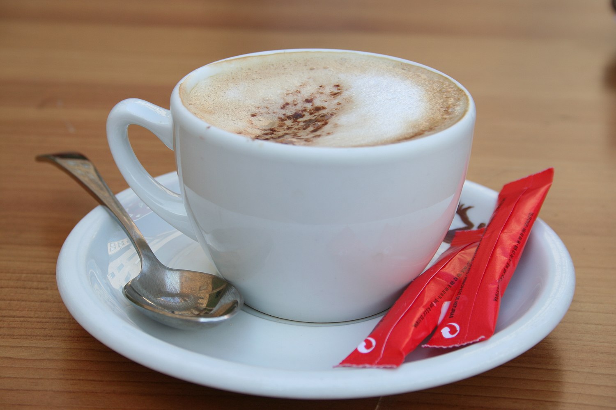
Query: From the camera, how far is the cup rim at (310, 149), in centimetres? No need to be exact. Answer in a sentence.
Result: In camera coordinates, the cup rim at (310, 149) has a depth of 24 cm.
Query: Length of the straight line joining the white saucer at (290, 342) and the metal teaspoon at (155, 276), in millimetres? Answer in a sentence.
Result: The vector from the white saucer at (290, 342) to the metal teaspoon at (155, 276) has a length of 52 mm.
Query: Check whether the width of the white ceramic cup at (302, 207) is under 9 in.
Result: Yes
